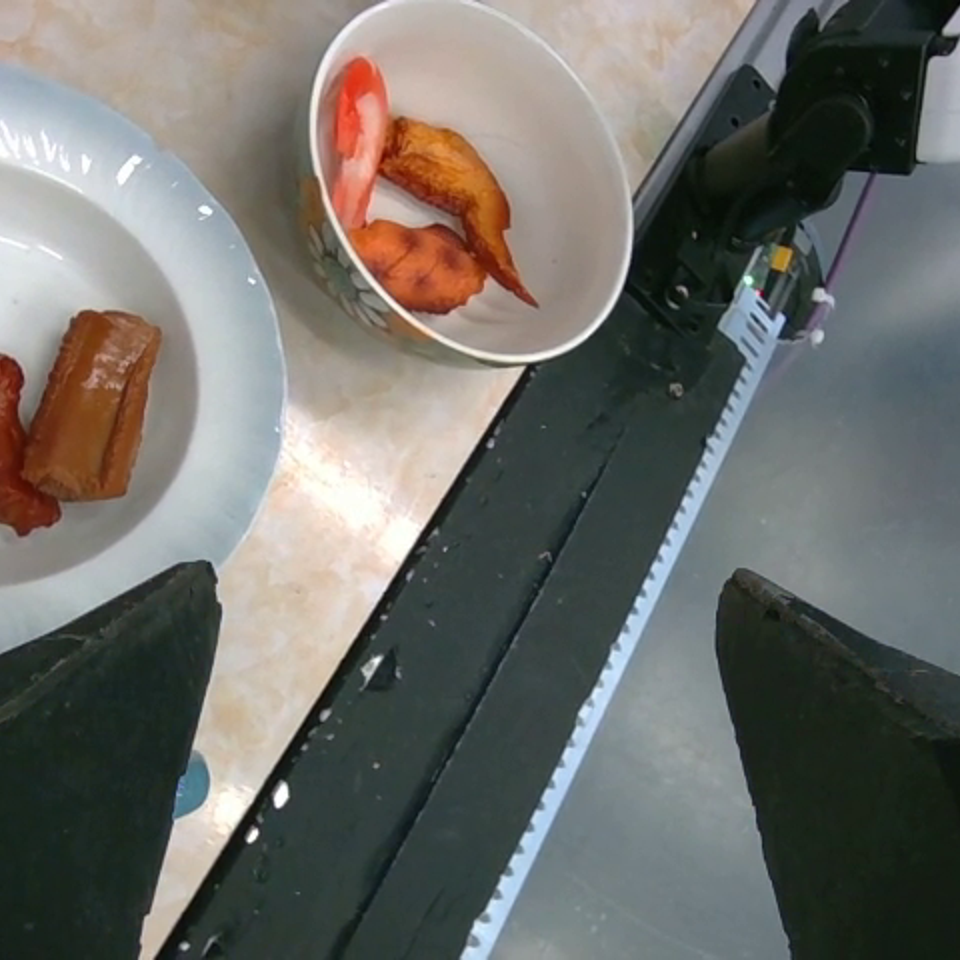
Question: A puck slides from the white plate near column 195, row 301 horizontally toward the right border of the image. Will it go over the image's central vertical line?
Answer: yes

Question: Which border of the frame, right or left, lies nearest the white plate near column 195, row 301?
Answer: left

